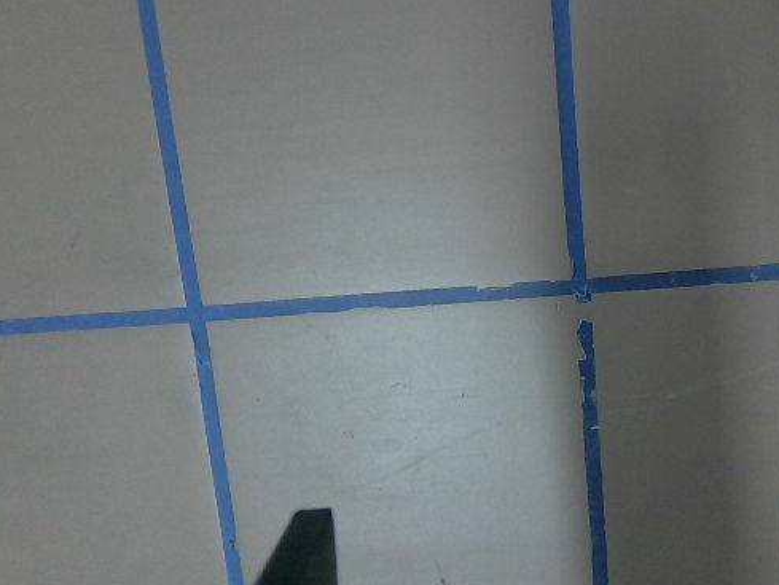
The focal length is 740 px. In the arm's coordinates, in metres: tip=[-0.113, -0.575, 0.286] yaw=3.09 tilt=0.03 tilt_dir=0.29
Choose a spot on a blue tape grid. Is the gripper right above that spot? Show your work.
Blue tape grid: pixel (187, 273)
Going straight down, the gripper lands at: (535, 291)
Gap right in the image ≈ -0.215 m
Gap up in the image ≈ 0.015 m
Image right, in the arm's axes = (cos(yaw), sin(yaw)) = (cos(3.09), sin(3.09)) = (-0.999, 0.052)
Image up, in the arm's axes = (-sin(yaw), cos(yaw)) = (-0.052, -0.999)
Move = gap right × image right + gap up × image up = -0.215 × (-0.999, 0.052) + 0.015 × (-0.052, -0.999) = (0.214, -0.026) m
Target = tip + move = (-0.113, -0.575) + (0.214, -0.026) = (0.101, -0.601) m
Distance to move = √(0.214² + (-0.026)²) = 0.216 m
Lined up (within 0.02 m)? 0.216 ≥ 0.02, so no
